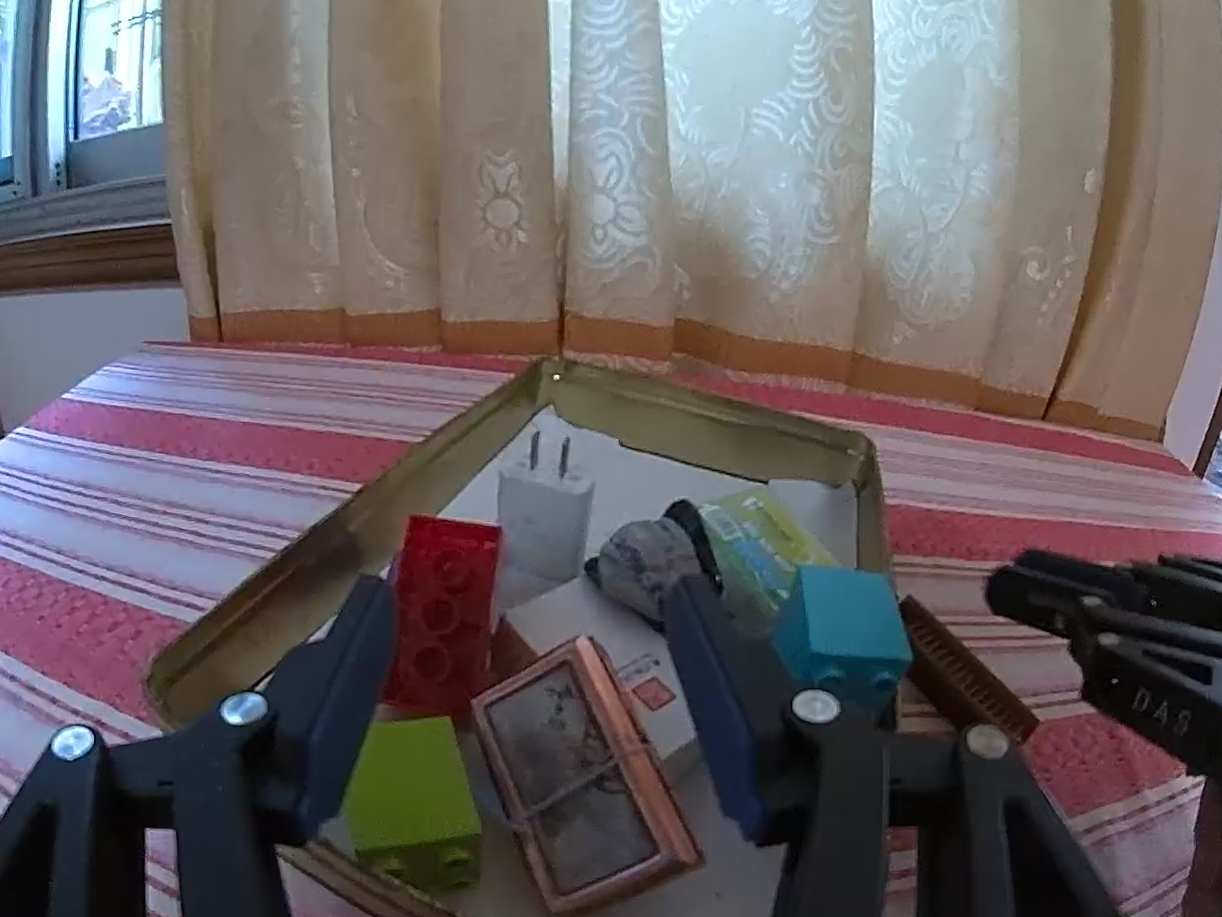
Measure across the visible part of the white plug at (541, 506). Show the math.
True span: about 3.8 cm
Edges: (497, 501), (590, 513)
Apparent span = sqrt((590 - 497)^2 + (513 - 501)^2) = 94 px
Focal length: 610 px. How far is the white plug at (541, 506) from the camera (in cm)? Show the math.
Distance = focal length * true span / apparent span = 610 * 3.8 / 94 = 24.7 cm
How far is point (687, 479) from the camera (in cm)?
33.2
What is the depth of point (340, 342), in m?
0.496
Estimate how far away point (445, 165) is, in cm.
41.2
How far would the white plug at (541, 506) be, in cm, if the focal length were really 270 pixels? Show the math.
Distance = focal length * true span / apparent span = 270 * 3.8 / 94 = 10.9 cm
